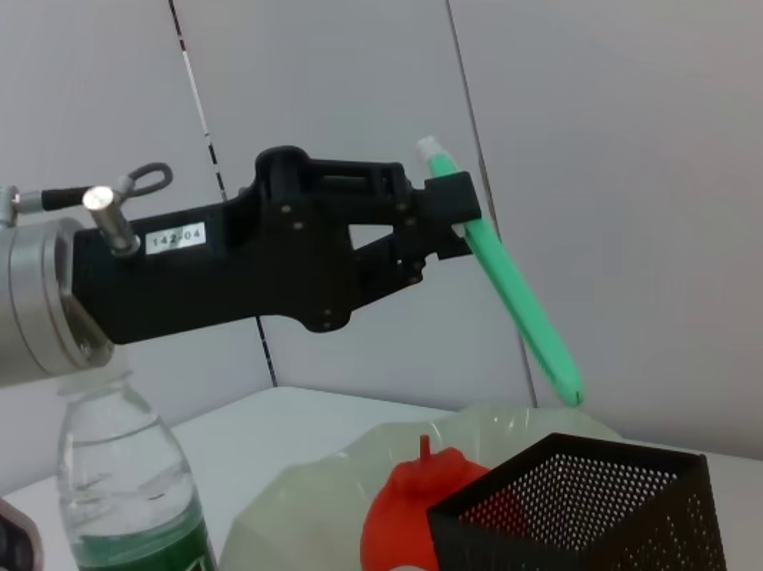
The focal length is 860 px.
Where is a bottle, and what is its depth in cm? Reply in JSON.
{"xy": [132, 511], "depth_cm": 39.4}
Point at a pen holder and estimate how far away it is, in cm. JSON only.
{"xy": [579, 517], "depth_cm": 35.0}
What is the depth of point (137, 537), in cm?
39.4
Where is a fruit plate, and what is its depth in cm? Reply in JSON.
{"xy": [293, 540], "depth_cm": 49.3}
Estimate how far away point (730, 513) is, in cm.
48.4
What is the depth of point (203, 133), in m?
0.95
